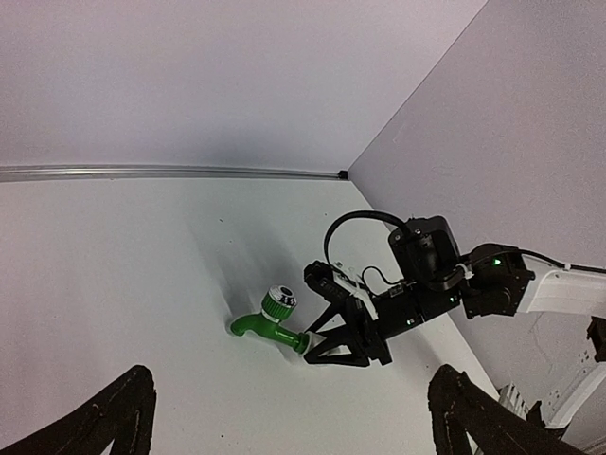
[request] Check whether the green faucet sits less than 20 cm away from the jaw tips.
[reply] No.
